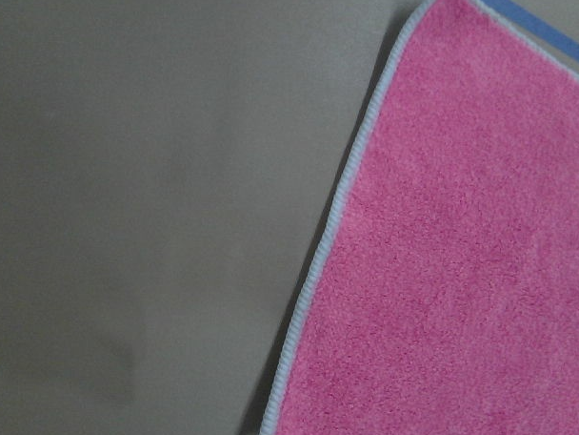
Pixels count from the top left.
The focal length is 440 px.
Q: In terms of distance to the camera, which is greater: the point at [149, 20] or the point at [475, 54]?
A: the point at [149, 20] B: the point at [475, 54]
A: B
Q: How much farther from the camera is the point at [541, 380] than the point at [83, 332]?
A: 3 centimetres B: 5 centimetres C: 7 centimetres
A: C
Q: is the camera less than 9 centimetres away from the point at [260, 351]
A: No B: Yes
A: A
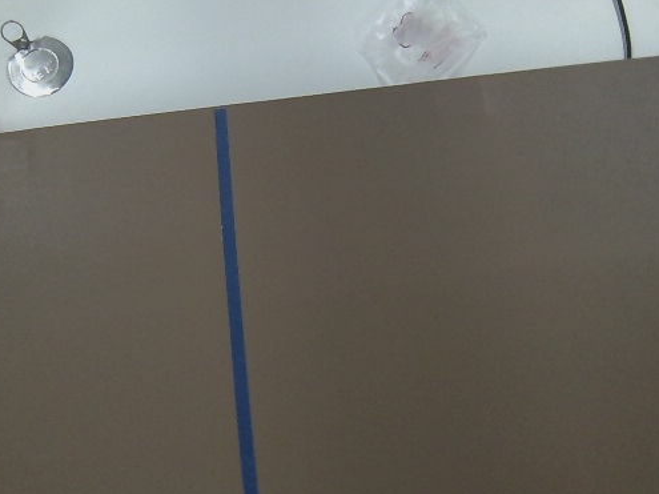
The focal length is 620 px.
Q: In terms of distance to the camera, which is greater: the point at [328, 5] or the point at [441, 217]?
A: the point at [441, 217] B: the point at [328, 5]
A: B
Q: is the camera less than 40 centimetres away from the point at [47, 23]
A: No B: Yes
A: A
